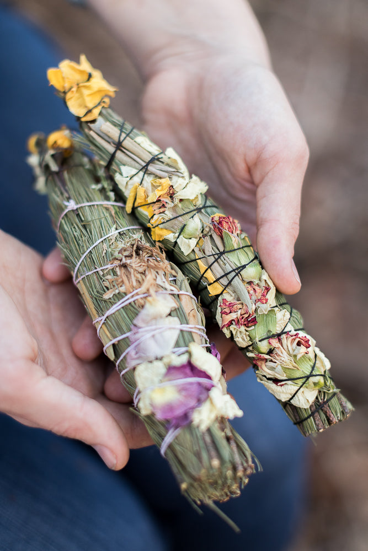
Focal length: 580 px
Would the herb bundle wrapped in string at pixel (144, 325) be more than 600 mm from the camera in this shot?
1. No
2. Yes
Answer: 1
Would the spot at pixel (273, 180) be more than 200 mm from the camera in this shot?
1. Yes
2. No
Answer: 1
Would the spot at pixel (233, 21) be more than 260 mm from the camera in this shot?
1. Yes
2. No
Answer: 1
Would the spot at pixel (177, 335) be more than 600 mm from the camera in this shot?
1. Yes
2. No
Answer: 2
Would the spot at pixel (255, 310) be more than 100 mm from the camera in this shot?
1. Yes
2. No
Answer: 1
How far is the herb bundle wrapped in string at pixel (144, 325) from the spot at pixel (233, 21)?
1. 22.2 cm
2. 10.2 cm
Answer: 1
